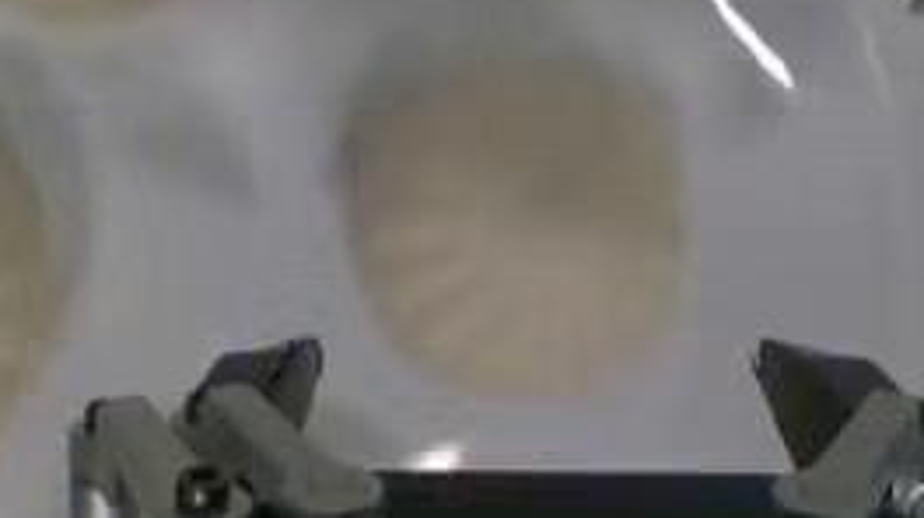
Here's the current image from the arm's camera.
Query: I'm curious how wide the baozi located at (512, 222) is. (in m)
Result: 0.087 m
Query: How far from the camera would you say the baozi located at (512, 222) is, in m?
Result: 0.289 m
